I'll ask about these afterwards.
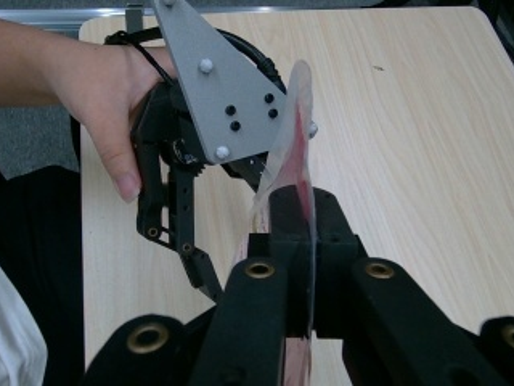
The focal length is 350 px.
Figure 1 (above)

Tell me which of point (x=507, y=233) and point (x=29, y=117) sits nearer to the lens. point (x=507, y=233)
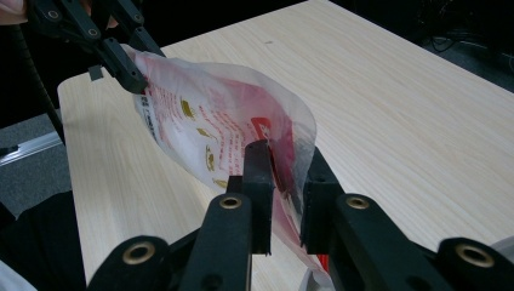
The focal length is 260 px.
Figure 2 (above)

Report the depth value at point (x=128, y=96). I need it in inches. roughly 16.9 in
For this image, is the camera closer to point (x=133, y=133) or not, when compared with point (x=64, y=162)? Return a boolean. true
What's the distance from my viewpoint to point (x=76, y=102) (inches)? roughly 16.8 in
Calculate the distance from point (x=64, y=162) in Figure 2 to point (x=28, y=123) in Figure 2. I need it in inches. roughly 14.6 in
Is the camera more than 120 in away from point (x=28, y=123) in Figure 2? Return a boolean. false
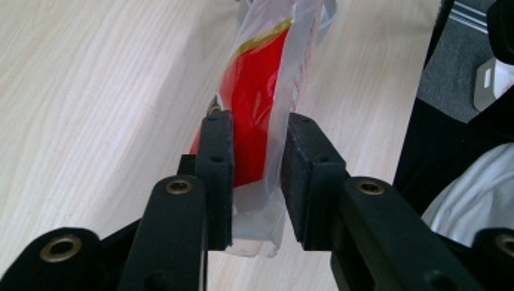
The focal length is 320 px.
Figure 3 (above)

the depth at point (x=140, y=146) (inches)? roughly 12.7 in
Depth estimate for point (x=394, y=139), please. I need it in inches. roughly 14.5 in
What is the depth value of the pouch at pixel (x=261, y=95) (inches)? roughly 4.2 in
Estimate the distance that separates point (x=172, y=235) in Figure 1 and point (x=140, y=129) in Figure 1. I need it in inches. roughly 2.5 in
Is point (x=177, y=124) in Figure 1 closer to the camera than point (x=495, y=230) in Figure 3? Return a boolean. false
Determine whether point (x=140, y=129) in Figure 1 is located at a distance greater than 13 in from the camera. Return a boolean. false
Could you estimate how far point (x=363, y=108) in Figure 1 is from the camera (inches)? roughly 17.3 in
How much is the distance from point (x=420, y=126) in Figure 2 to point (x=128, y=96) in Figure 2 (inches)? roughly 17.4 in
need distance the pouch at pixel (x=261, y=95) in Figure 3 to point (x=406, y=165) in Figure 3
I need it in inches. roughly 15.4 in
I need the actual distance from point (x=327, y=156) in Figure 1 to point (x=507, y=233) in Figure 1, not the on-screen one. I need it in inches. roughly 9.0 in
